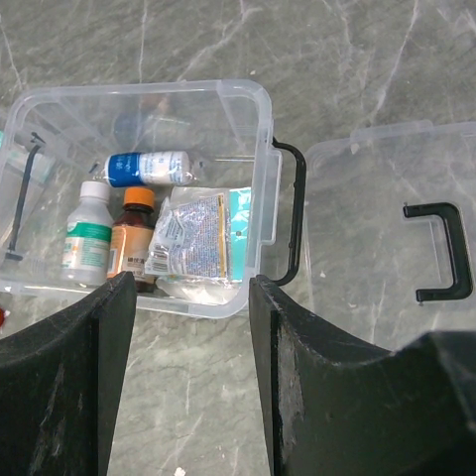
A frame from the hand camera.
Prompt: To crop the box lid out of this picture while leaving the blue-and-white tube in, which edge, left or right, should the crop come from?
Response: Right

Prompt: Rotate this picture by 180°. Which side is the white bottle located at (87, 238) on relative to the black handle, left or right?
Response: Right

Prompt: Looking from the camera, where would a wedge on the blue-and-white tube stop it from drifting sideways into the black handle, left or right?
Response: Right

Prompt: If a detector's box slid from the box lid onto the foil sachet located at (191, 237) by mistake, did it slide left or right?
Response: Left

Prompt: To get the amber bottle located at (134, 234) out of the picture by the longest sideways route, do I slide it right or left?
Response: Right

Prompt: From the camera, which is not to the left of the other, the white bottle located at (87, 238) or the foil sachet located at (191, 237)?
Response: The foil sachet

